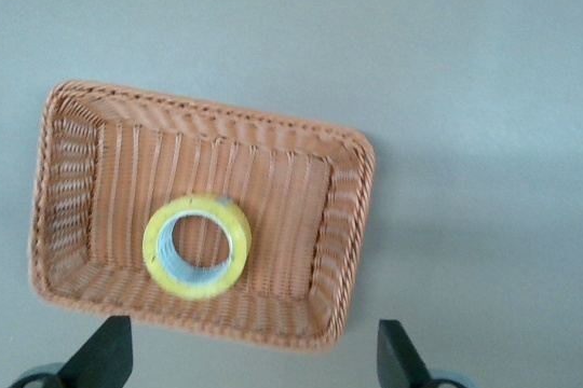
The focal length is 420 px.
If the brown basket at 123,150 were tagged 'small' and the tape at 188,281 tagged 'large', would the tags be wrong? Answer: yes
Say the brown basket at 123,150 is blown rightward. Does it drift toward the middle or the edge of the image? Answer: the middle
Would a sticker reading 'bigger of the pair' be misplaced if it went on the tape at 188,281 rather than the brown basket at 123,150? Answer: yes
